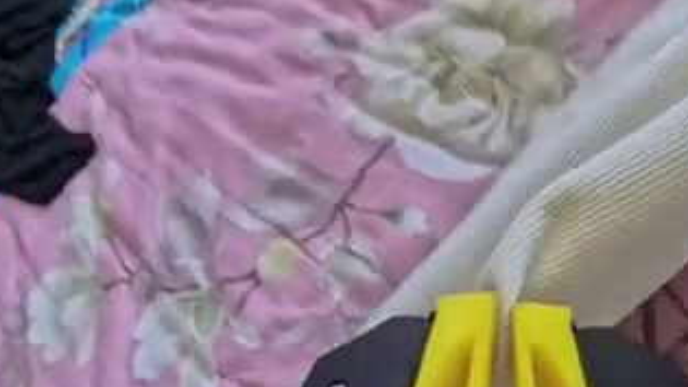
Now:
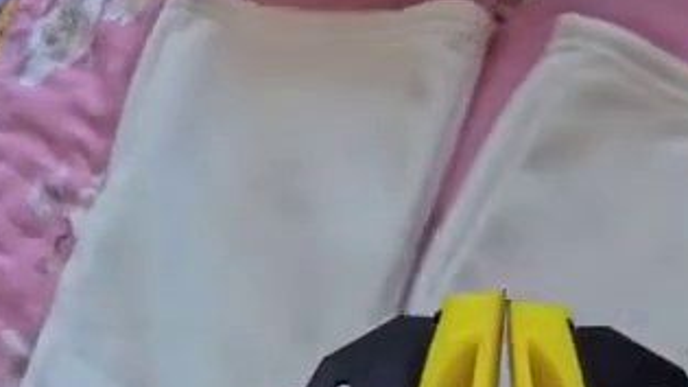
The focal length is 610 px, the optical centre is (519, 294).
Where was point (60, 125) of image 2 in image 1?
out of view
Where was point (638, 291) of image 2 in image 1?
out of view
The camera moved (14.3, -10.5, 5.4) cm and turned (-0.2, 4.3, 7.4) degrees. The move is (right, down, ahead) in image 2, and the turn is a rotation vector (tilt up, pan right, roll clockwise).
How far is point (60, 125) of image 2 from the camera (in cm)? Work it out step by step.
Match in image 1: out of view, so can't triangulate
Estimated depth ≈ 39.5 cm
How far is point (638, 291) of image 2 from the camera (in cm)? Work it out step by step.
Match in image 1: out of view, so can't triangulate
Estimated depth ≈ 26.1 cm
